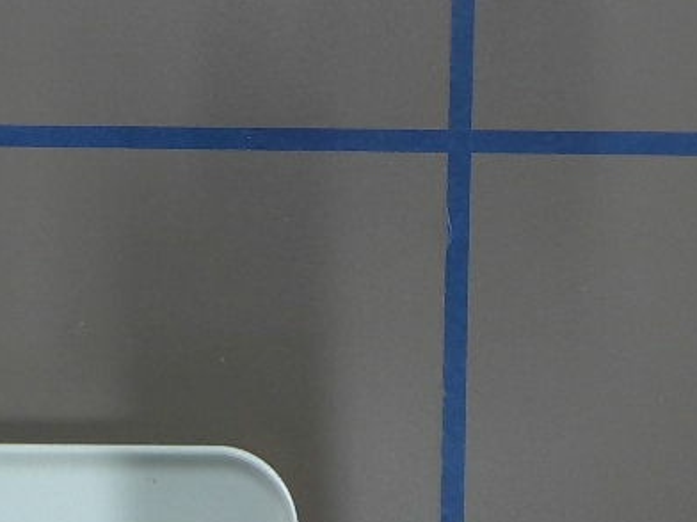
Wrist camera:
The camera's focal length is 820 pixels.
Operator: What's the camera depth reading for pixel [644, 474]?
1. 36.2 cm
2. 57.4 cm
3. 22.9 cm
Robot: 1
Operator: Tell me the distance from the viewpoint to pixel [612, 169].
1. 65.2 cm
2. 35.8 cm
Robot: 2
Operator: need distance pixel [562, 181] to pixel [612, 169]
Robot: 2.2 cm
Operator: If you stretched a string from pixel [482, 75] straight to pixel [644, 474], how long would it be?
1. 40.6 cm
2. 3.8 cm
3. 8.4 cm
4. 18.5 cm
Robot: 4
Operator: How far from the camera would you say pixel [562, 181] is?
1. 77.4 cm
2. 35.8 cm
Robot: 2
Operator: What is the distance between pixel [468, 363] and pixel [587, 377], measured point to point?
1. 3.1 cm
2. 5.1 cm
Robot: 2
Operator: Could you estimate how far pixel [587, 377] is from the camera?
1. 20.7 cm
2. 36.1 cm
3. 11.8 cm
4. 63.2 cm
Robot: 2
